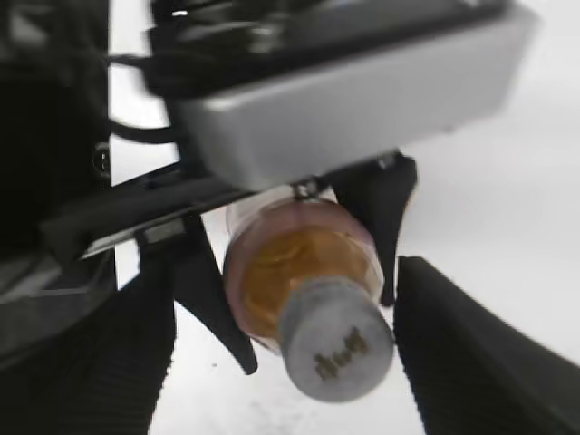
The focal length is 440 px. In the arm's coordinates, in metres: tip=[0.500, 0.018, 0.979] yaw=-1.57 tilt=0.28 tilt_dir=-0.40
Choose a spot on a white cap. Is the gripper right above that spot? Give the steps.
White cap: pixel (335, 349)
Where the gripper would land: (287, 294)
Gap right in the image ≈ 0.009 m
Gap up in the image ≈ -0.008 m
Image right, in the arm's axes = (cos(yaw), sin(yaw)) = (cos(-1.57), sin(-1.57)) = (0.001, -1.000)
Image up, in the arm's axes = (-sin(yaw), cos(yaw)) = (1.000, 0.001)
Move = gap right × image right + gap up × image up = 0.009 × (0.001, -1.000) + (-0.008) × (1.000, 0.001) = (-0.008, -0.009) m
Target = tip + move = (0.500, 0.018) + (-0.008, -0.009) = (0.492, 0.009) m
Distance to move = √((-0.008)² + (-0.009)²) = 0.012 m
Lined up (within 0.02 m)? 0.012 < 0.02, so yes
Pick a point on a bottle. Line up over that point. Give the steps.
Bottle: pixel (290, 263)
Where the gripper would land: (287, 294)
Gap right in the image ≈ 0.003 m
Gap up in the image ≈ 0.002 m
Image right, in the arm's axes = (cos(yaw), sin(yaw)) = (cos(-1.57), sin(-1.57)) = (0.001, -1.000)
Image up, in the arm's axes = (-sin(yaw), cos(yaw)) = (1.000, 0.001)
Move = gap right × image right + gap up × image up = 0.003 × (0.001, -1.000) + 0.002 × (1.000, 0.001) = (0.002, -0.003) m
Target = tip + move = (0.500, 0.018) + (0.002, -0.003) = (0.502, 0.015) m
Distance to move = √(0.002² + (-0.003)²) = 0.004 m
Lined up to begin with (within 0.02 m)? 0.004 < 0.02, so yes
